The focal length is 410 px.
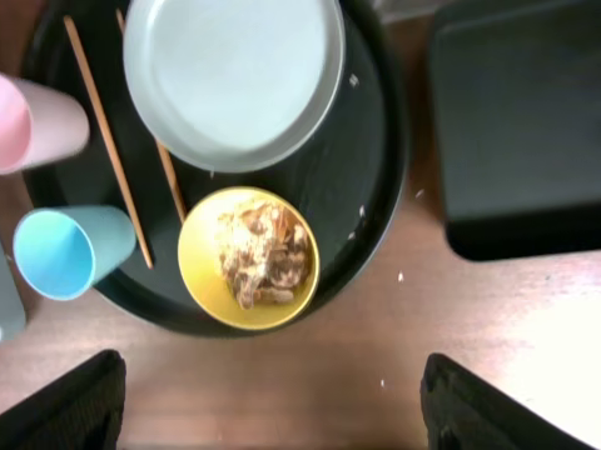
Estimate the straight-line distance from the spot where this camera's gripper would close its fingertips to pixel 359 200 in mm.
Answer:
268

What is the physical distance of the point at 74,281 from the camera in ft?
1.11

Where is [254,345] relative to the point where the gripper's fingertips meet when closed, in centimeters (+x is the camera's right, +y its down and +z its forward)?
(-3.9, 8.5, 30.7)

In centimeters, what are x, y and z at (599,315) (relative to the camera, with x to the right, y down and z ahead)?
(24.1, 7.4, 34.5)

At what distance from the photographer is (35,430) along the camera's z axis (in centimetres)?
5.9

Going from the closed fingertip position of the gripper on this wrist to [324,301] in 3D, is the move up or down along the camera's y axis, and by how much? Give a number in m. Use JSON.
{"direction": "down", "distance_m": 0.033}

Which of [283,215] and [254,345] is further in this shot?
[254,345]

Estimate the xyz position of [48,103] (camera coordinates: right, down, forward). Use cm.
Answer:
(-20.5, -9.9, 31.4)

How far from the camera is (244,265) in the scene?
36.2 cm

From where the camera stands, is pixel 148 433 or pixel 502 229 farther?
pixel 148 433

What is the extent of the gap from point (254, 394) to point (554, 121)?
35.8 centimetres

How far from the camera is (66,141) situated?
34.3cm

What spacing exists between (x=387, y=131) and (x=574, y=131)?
0.14 m

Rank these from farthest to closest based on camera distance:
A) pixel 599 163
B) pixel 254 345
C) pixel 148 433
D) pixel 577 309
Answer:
1. pixel 148 433
2. pixel 254 345
3. pixel 577 309
4. pixel 599 163

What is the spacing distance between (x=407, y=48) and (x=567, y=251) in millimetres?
195

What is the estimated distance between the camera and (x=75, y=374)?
75 millimetres

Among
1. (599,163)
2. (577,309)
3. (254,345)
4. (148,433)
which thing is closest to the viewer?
(599,163)

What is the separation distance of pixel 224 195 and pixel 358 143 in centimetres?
11.9

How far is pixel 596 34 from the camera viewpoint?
0.30 meters

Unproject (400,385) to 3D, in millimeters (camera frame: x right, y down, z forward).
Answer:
(92, 150, 386)

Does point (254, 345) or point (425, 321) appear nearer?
point (425, 321)

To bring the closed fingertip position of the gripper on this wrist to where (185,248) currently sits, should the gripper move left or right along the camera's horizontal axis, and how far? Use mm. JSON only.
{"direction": "left", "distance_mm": 90}

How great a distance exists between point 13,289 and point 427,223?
1.457ft

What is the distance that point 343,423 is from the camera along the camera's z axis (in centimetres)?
40.4

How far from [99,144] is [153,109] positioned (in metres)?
0.07

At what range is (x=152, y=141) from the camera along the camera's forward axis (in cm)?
37.1

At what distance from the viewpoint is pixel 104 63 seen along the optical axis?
0.36m
